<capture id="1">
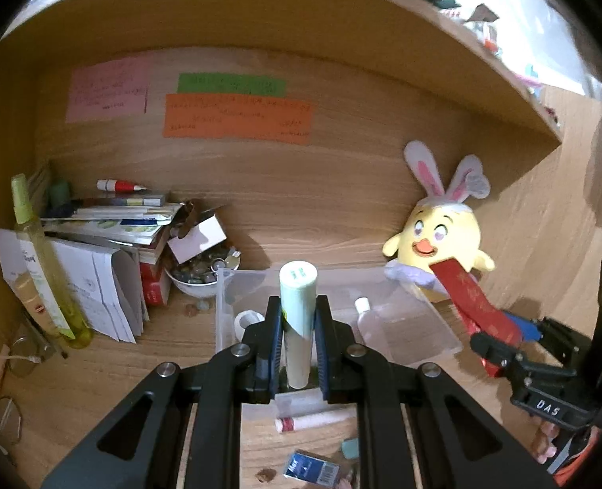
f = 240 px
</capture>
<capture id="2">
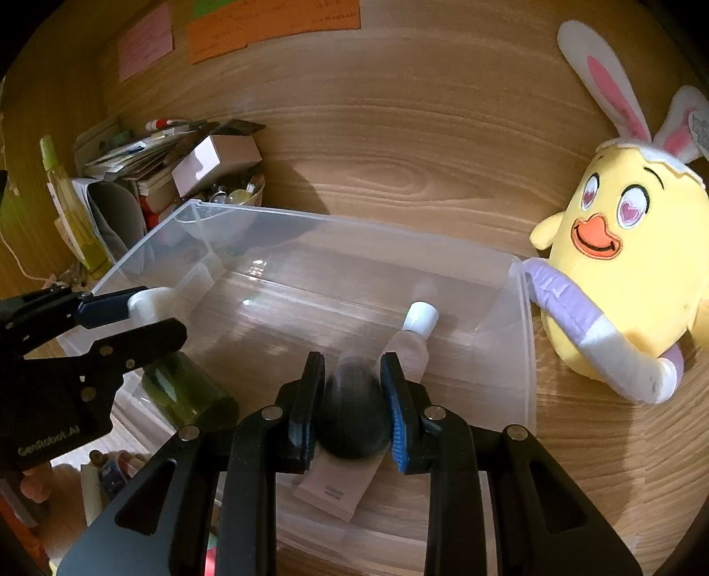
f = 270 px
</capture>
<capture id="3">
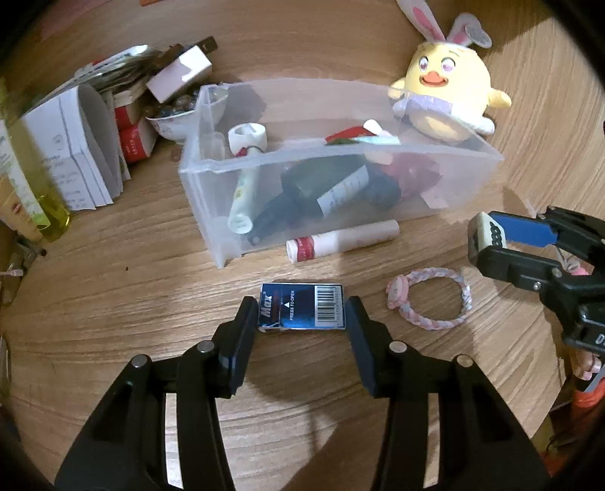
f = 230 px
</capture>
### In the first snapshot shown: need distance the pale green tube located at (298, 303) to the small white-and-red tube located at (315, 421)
around 0.174 m

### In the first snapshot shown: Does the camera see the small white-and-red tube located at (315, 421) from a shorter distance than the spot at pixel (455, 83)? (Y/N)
Y

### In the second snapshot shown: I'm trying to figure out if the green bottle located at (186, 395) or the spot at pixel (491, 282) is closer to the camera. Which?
the green bottle located at (186, 395)

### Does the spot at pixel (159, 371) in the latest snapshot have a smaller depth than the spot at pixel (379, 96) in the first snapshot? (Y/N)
Y

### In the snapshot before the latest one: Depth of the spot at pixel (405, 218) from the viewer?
around 0.273 m

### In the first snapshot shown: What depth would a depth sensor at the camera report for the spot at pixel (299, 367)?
around 0.125 m

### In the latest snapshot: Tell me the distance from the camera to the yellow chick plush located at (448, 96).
around 0.225 m

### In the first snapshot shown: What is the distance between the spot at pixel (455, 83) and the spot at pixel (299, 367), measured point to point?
around 0.367 m

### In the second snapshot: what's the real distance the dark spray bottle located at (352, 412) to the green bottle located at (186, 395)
around 0.092 m

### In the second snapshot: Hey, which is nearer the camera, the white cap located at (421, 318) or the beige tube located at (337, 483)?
the beige tube

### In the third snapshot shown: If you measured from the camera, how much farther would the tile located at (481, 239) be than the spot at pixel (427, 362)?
around 0.033 m

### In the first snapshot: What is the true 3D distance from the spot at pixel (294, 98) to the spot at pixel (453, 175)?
around 0.351 m

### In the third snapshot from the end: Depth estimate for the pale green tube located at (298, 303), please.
around 0.102 m

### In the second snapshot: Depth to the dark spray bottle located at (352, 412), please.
around 0.092 m

